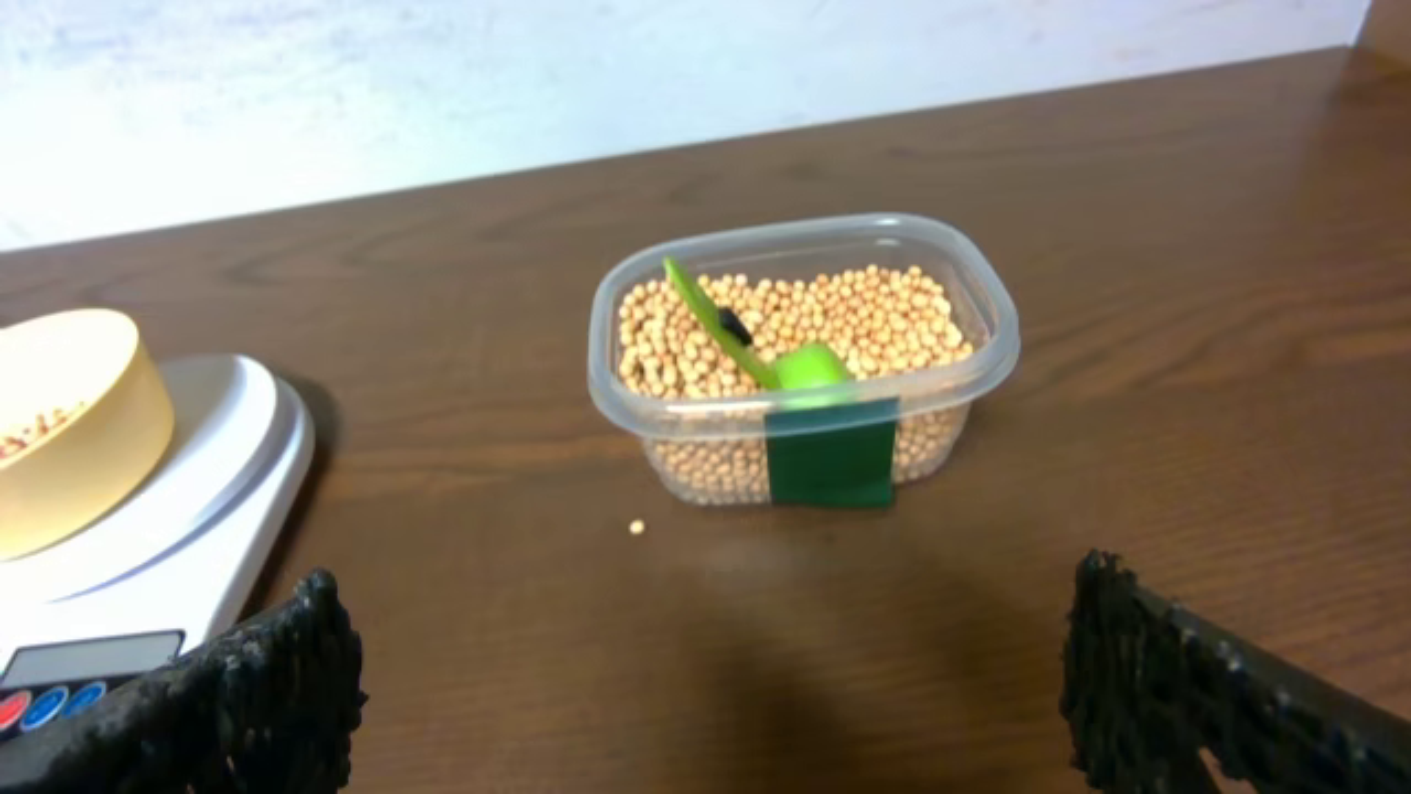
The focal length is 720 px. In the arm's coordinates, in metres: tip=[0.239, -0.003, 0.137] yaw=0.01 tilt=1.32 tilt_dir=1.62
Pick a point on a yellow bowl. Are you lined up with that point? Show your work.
Yellow bowl: pixel (76, 362)
Going straight down, the gripper lands: below the image
Gap right in the image ≈ -0.299 m
Gap up in the image ≈ 0.206 m
Image right, in the arm's axes = (cos(yaw), sin(yaw)) = (cos(0.01), sin(0.01)) = (1.000, 0.010)
Image up, in the arm's axes = (-sin(yaw), cos(yaw)) = (-0.010, 1.000)
Move = gap right × image right + gap up × image up = -0.299 × (1.000, 0.010) + 0.206 × (-0.010, 1.000) = (-0.301, 0.203) m
Goal = tip + move = (0.239, -0.003) + (-0.301, 0.203) = (-0.062, 0.200) m
Distance to move = √((-0.301)² + 0.203²) = 0.363 m
Lined up (within 0.02 m)? 0.363 ≥ 0.02, so no
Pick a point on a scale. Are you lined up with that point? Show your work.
Scale: pixel (115, 598)
Going straight down, the gripper lands: below the image
Gap right in the image ≈ -0.247 m
Gap up in the image ≈ 0.109 m
Image right, in the arm's axes = (cos(yaw), sin(yaw)) = (cos(0.01), sin(0.01)) = (1.000, 0.010)
Image up, in the arm's axes = (-sin(yaw), cos(yaw)) = (-0.010, 1.000)
Move = gap right × image right + gap up × image up = -0.247 × (1.000, 0.010) + 0.109 × (-0.010, 1.000) = (-0.248, 0.107) m
Goal = tip + move = (0.239, -0.003) + (-0.248, 0.107) = (-0.009, 0.104) m
Distance to move = √((-0.248)² + 0.107²) = 0.270 m
Lined up (within 0.02 m)? 0.270 ≥ 0.02, so no
